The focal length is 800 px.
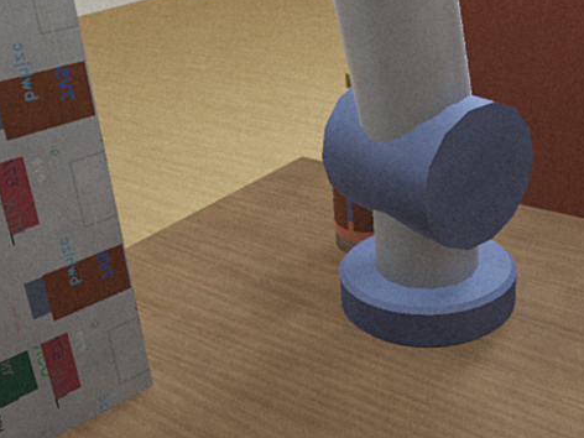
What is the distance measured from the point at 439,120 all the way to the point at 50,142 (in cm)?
24.2

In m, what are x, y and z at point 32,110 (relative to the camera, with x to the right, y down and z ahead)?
(-0.146, -0.061, 0.453)

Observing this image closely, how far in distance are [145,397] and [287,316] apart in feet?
0.44

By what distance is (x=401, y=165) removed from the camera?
0.53 metres

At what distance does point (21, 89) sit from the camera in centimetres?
44.6

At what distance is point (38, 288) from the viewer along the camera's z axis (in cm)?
48.7

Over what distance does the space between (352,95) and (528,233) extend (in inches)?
9.50

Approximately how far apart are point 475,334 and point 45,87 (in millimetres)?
335

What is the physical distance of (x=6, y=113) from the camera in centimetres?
44.4

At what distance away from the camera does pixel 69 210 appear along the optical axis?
485 millimetres

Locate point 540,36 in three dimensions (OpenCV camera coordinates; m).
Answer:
(0.334, -0.246, 1.066)

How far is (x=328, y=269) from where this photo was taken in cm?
69.4

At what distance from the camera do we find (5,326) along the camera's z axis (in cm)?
48.0

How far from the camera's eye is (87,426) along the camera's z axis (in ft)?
1.75

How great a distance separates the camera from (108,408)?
0.55 m

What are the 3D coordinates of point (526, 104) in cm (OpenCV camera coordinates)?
(33.1, -16.1, 111.7)
